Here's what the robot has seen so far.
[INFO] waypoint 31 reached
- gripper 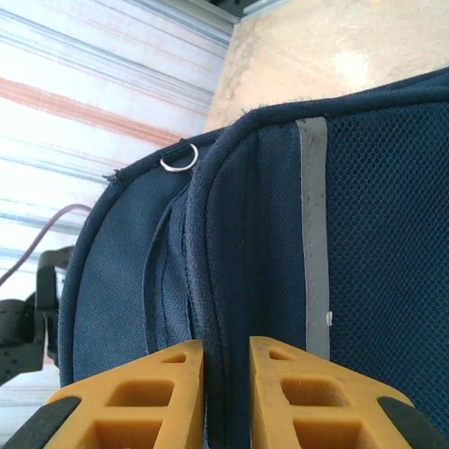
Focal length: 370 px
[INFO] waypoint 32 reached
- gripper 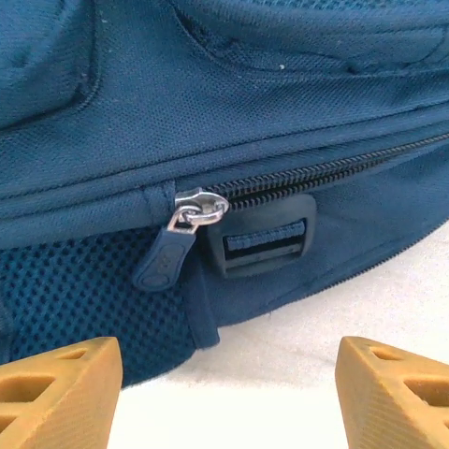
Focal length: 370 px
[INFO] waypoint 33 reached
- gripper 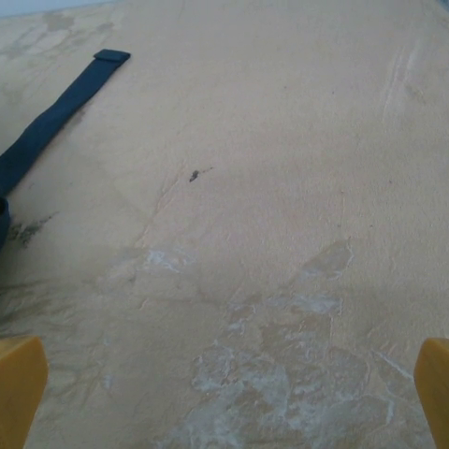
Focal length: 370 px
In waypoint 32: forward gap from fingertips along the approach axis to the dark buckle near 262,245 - 1 in
